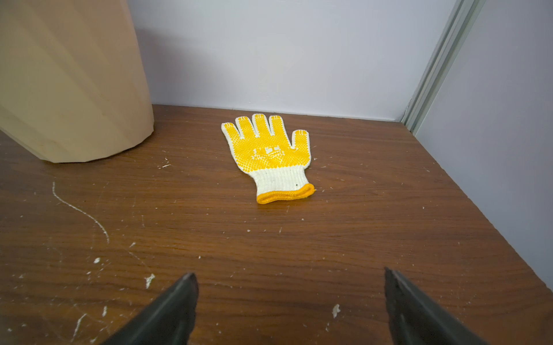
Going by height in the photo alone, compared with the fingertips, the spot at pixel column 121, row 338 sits lower.
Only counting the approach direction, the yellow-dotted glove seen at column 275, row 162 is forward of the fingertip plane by 21 cm.
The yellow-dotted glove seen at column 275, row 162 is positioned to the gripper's left.
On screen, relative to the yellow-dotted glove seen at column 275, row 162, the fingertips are lower.
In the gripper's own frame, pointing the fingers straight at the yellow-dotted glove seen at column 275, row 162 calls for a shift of 2 cm left and 3 cm down.
